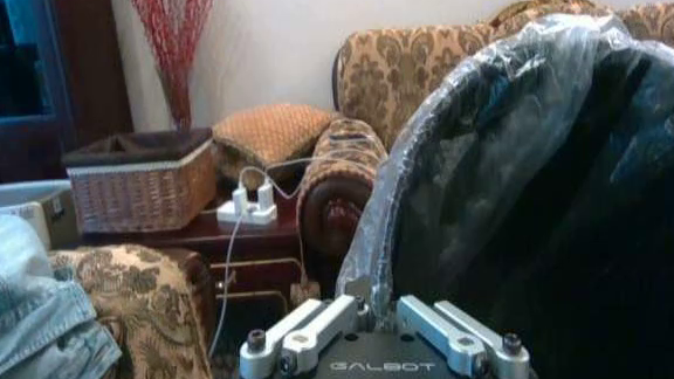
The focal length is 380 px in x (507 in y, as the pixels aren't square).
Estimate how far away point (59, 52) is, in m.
1.634
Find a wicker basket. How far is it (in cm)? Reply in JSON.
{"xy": [139, 183], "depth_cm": 132.3}
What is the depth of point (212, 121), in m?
2.078
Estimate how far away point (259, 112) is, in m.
1.753
